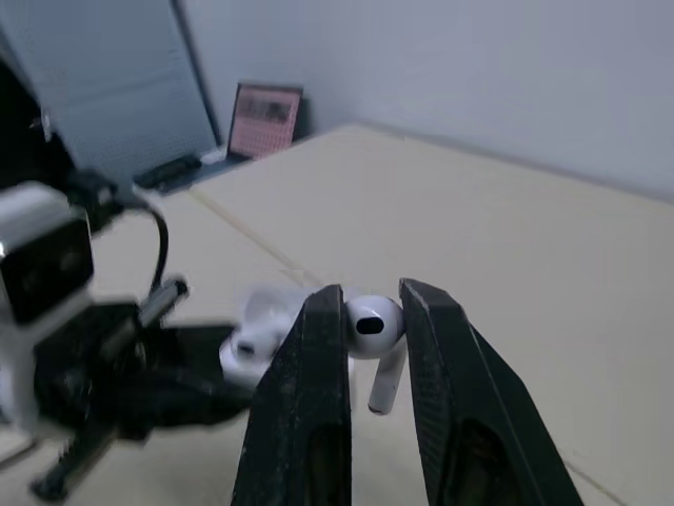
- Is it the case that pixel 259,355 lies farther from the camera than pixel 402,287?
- Yes
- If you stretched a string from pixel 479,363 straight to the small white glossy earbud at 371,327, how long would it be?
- Around 3.2 cm
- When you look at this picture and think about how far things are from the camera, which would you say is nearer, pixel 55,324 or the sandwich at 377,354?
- Not in the image
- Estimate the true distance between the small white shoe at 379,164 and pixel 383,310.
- No small white shoe in this image
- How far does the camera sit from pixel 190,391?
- Around 14.9 cm
